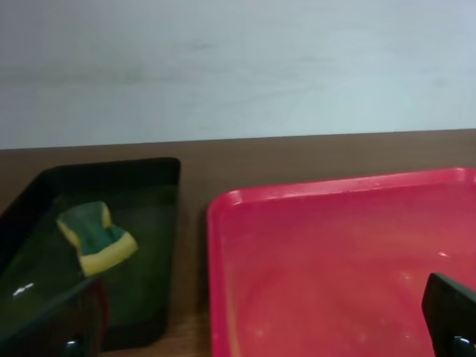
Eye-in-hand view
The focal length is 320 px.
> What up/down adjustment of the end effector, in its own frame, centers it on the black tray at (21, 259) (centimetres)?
15.5 centimetres down
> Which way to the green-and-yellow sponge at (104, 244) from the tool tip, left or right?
left
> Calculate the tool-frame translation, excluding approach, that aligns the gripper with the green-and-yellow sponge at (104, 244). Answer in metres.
0.164 metres left and 0.129 metres down
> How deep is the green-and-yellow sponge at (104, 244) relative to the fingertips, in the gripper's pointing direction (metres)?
0.189 metres
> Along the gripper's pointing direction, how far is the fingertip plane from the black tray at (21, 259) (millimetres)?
197 millimetres
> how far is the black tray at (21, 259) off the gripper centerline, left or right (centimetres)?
26.3 centimetres left
